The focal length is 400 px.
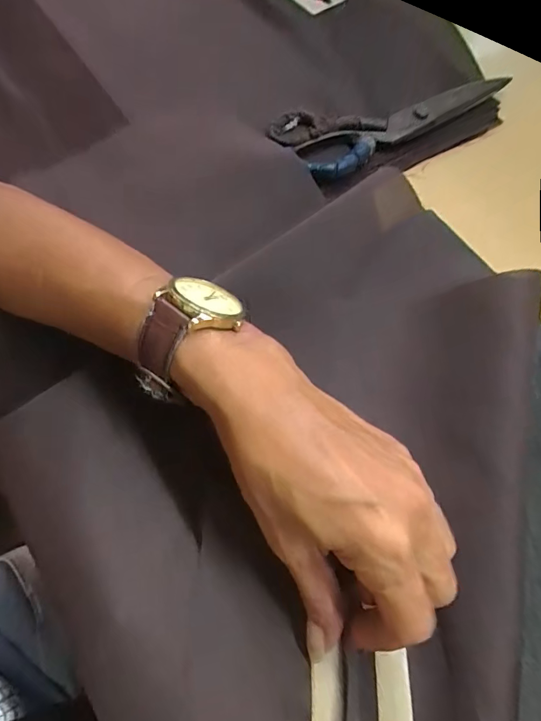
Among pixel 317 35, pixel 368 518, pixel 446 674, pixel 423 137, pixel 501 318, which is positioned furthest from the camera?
pixel 317 35

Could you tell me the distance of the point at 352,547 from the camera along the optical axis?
0.137 metres

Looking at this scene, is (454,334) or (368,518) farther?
(454,334)

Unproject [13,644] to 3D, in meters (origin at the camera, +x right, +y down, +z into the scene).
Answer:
(-0.186, 0.206, 0.289)

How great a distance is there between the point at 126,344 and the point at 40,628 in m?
0.267

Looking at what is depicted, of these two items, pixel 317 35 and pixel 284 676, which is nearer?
pixel 284 676

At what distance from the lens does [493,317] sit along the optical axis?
212mm

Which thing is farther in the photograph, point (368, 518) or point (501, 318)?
point (501, 318)

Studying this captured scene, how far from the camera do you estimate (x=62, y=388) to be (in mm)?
206

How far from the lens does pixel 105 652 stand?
0.177 m

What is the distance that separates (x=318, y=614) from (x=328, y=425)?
79 millimetres

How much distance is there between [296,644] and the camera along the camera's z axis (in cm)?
17.5

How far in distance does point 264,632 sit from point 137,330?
0.478 feet

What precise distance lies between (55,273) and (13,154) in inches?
8.93

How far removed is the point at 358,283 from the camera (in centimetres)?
23.5

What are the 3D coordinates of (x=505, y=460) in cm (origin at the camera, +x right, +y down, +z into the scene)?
(10.5, 4.5, 17.9)

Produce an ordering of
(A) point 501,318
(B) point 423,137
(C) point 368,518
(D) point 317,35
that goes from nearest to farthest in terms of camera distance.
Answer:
1. (C) point 368,518
2. (A) point 501,318
3. (B) point 423,137
4. (D) point 317,35

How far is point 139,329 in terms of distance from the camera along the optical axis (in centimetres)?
17.1

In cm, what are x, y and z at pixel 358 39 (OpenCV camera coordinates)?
(8.5, -31.2, 38.7)

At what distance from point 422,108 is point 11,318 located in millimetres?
351

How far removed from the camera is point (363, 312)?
231 millimetres

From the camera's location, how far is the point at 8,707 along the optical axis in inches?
9.69

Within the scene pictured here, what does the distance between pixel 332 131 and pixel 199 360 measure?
0.253 m
